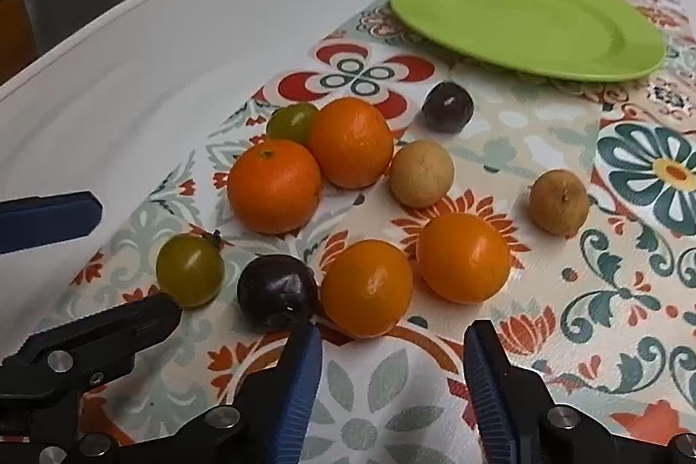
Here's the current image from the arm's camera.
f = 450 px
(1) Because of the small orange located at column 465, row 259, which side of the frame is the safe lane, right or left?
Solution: Left.
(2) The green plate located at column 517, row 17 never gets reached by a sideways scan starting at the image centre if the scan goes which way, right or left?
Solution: Left.
